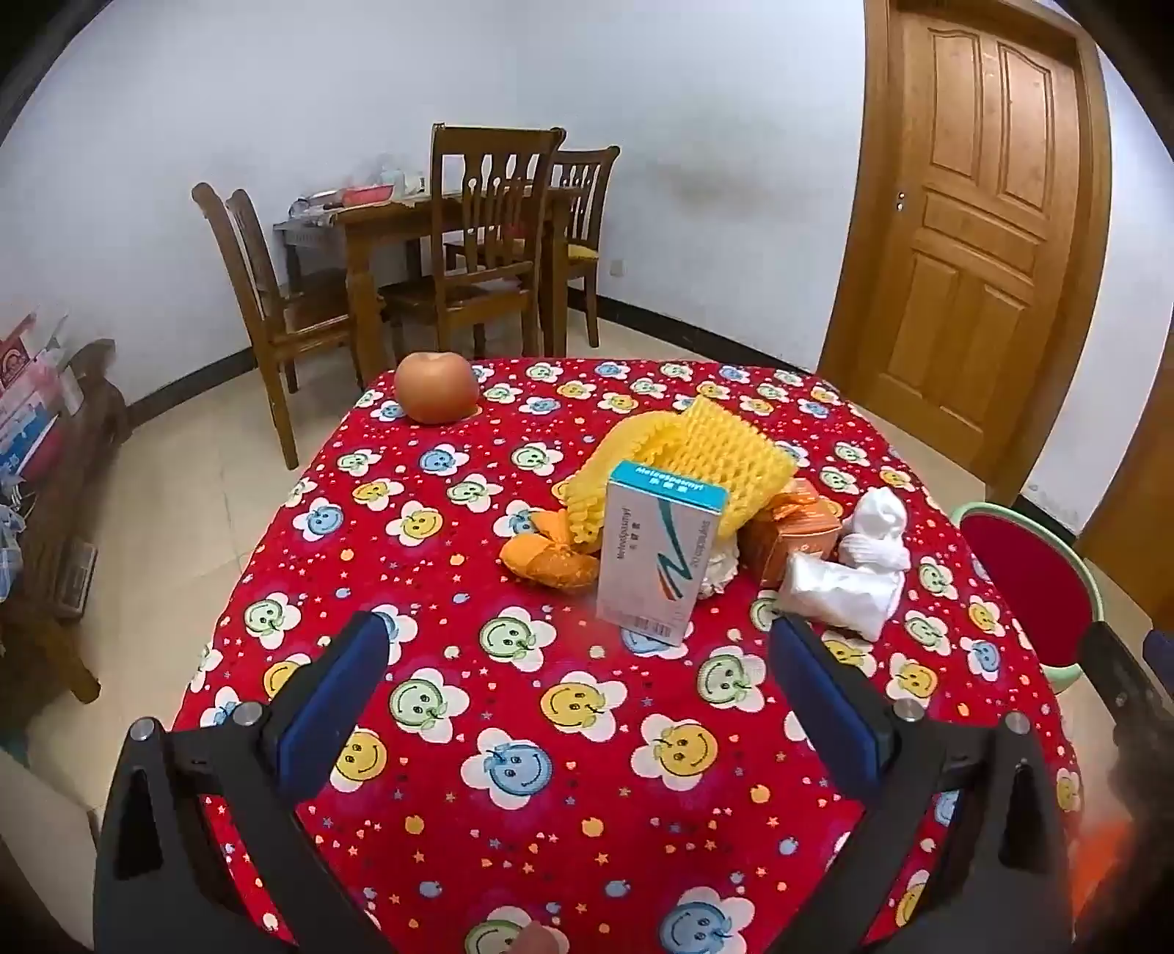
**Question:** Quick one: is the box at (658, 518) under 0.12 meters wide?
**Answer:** Yes.

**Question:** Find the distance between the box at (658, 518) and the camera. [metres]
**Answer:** Estimated at 0.185 meters.

